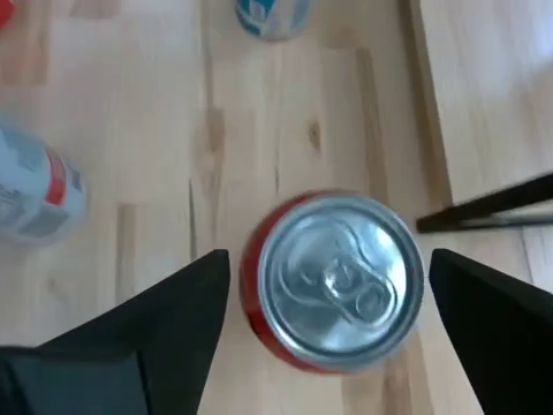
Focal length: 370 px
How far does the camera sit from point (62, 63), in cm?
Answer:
25.0
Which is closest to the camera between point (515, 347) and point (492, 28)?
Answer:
point (515, 347)
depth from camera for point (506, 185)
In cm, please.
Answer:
21.0
